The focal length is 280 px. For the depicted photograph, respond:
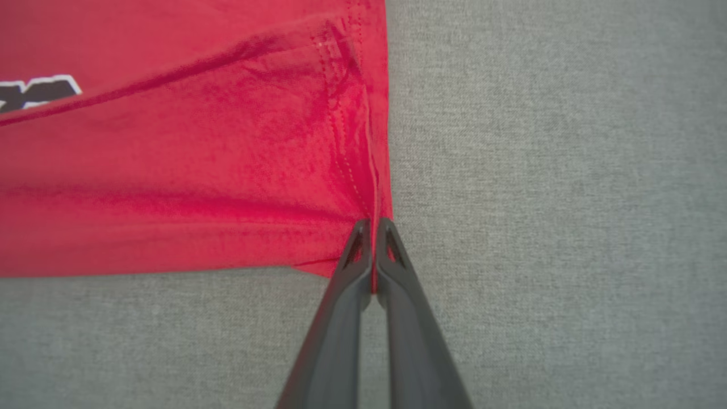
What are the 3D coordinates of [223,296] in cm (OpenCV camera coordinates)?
(-5.9, 3.9, 11.9)

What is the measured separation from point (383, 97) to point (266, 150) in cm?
5.8

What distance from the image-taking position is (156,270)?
119 mm

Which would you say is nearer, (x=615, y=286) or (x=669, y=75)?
(x=615, y=286)

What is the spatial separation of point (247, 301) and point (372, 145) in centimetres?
8.5

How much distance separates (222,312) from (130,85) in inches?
4.38

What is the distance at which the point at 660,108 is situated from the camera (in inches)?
5.29

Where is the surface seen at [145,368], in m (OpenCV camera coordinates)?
(-0.093, 0.071, 0.116)

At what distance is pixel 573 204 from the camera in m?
0.124

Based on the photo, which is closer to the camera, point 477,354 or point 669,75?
point 477,354

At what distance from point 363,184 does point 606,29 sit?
161mm

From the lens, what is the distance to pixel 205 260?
11.9 cm

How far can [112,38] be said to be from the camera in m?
0.133

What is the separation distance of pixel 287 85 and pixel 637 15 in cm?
19.9

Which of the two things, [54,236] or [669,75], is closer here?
[54,236]

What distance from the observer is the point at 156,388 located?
0.379ft

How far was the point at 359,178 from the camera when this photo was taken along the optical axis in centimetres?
11.7

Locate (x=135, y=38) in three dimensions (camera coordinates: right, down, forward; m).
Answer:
(-0.112, -0.082, 0.133)

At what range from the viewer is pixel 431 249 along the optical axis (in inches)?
4.76

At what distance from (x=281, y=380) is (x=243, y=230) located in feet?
0.210

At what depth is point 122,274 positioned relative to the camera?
12.0 cm
